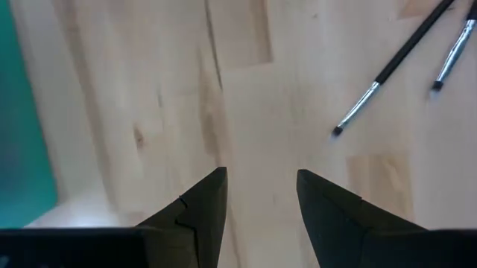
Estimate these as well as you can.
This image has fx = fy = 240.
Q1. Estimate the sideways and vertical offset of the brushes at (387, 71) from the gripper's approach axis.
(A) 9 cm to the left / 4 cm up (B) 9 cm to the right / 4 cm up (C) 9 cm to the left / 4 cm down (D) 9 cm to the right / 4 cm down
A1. (B)

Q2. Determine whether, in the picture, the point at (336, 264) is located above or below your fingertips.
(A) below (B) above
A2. (A)

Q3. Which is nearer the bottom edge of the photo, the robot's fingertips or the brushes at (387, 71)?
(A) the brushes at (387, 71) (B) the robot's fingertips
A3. (B)

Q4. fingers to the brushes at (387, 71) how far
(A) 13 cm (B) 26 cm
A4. (A)

